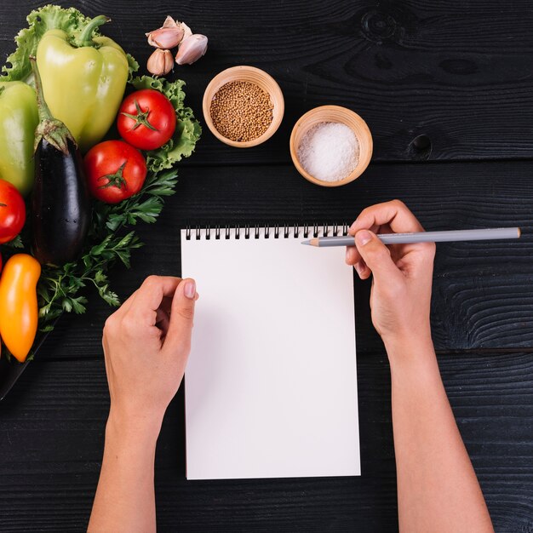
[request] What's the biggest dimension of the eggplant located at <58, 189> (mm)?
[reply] 162 mm end to end.
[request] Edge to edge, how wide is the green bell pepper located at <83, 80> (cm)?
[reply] That'd be about 6.7 cm.
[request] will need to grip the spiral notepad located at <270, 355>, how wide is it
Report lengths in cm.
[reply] About 14.3 cm.
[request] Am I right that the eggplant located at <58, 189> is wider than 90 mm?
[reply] nope
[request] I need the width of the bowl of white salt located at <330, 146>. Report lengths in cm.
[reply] Something like 6.9 cm.
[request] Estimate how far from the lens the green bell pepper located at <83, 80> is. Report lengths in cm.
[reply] The green bell pepper located at <83, 80> sits about 65.5 cm away.
